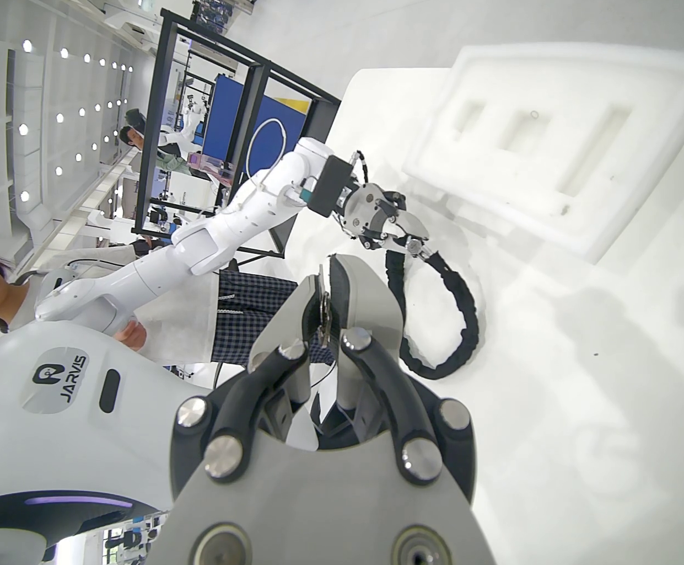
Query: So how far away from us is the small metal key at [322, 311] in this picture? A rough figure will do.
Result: 118 mm
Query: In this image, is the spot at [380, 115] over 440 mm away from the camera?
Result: yes
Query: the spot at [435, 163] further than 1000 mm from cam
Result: no
